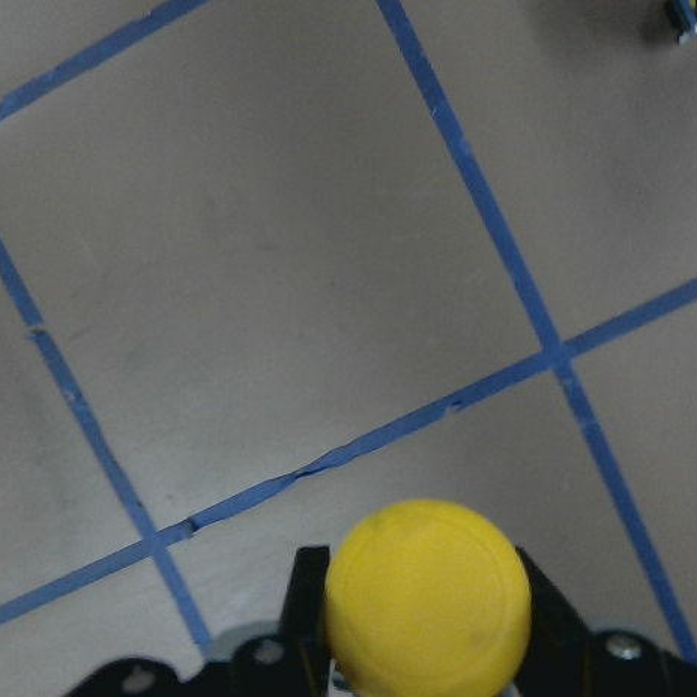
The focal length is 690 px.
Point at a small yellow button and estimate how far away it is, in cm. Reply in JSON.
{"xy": [428, 592], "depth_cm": 12.6}
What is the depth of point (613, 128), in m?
0.339
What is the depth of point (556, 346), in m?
0.355
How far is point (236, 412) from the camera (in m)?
0.371
